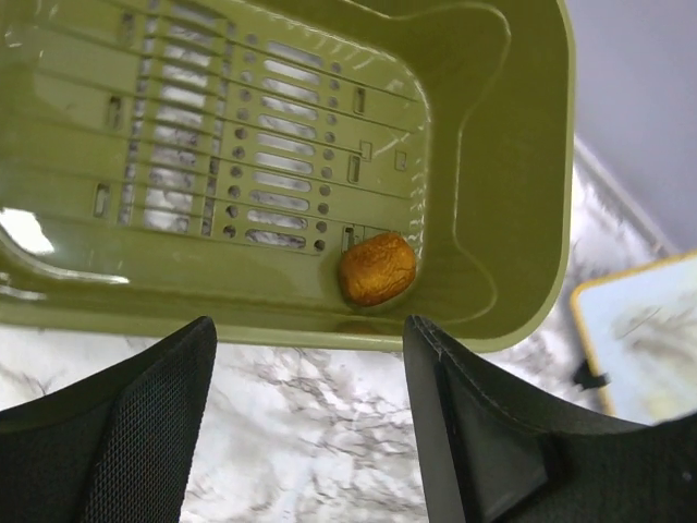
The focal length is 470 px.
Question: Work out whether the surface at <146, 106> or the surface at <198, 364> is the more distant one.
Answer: surface at <146, 106>

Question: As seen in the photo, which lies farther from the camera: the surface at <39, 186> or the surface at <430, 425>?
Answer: surface at <39, 186>

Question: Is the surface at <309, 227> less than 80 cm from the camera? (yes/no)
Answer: Yes.

